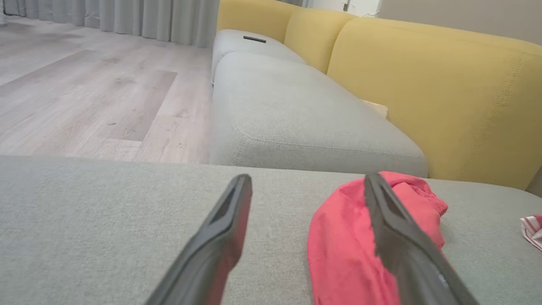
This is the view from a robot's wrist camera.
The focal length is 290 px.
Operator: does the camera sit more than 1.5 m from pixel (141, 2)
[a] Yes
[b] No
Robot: [a]
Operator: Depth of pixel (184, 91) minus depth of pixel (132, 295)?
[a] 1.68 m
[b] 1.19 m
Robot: [a]
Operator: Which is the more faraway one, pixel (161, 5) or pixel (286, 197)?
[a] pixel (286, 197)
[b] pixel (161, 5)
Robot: [b]
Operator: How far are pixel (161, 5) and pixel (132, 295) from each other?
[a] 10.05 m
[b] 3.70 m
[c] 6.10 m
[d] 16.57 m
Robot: [b]
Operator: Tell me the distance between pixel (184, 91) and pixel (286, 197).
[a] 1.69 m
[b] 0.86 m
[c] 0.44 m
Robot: [a]
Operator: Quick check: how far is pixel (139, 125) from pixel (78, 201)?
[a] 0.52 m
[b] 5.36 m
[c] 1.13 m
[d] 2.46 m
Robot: [c]
